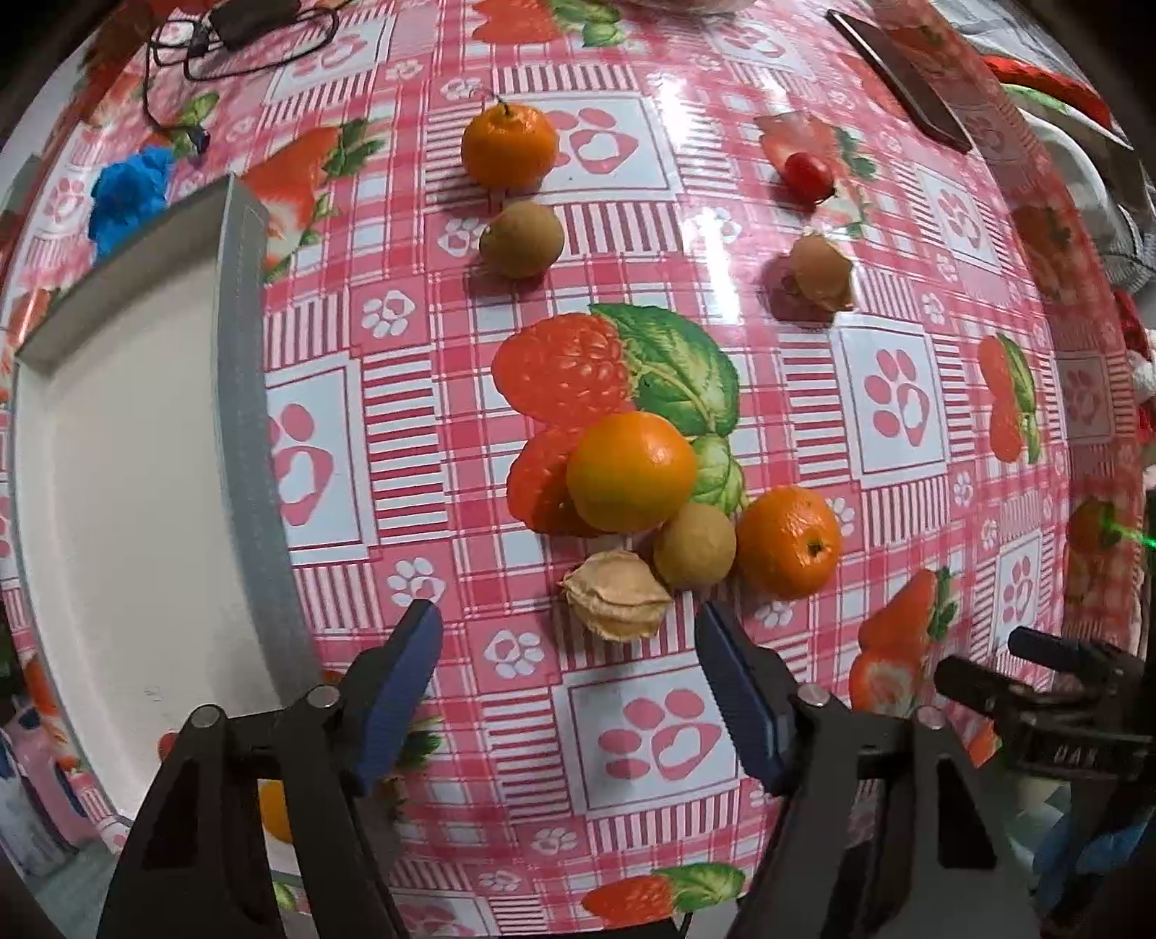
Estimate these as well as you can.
(1) Which object has the smaller footprint in reality, the red fruit @ 560,370 or the small red tomato @ 808,178?
Solution: small red tomato
(2) From what you can see, is the yellow fruit @ 632,471 narrow enough to fit between fingers opened to 80 mm?
Solution: yep
(3) To reach the red fruit @ 560,370, does the small red tomato @ 808,178 need to go left or right, judging by the image?
Solution: left
(4) Which way along the image's horizontal axis does the yellow fruit @ 632,471 need to go to meet the small red tomato @ 808,178? Reply with left or right.
Solution: right
